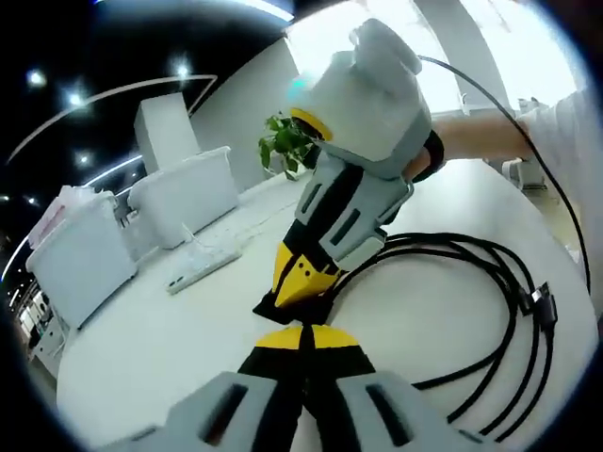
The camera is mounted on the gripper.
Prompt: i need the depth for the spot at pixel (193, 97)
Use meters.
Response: 2.671 m

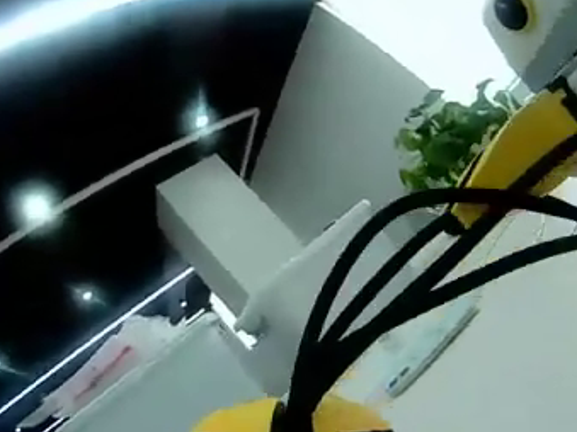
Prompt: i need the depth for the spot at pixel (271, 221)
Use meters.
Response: 3.257 m

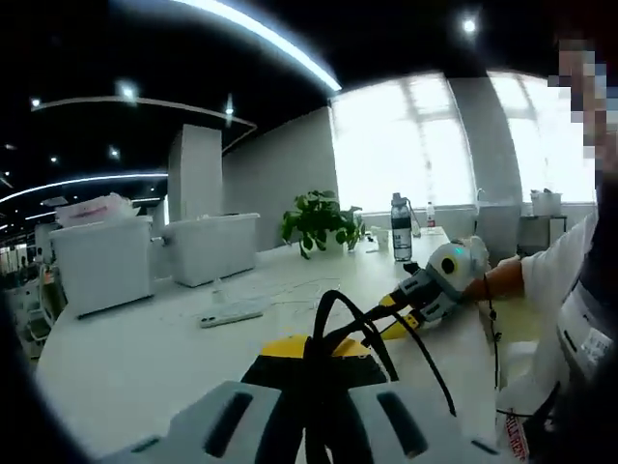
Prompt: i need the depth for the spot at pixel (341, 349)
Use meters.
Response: 0.085 m

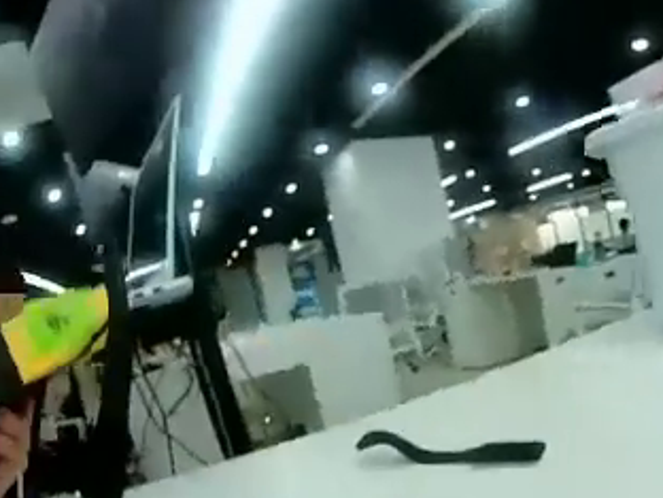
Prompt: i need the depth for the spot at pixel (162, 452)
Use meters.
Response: 1.515 m

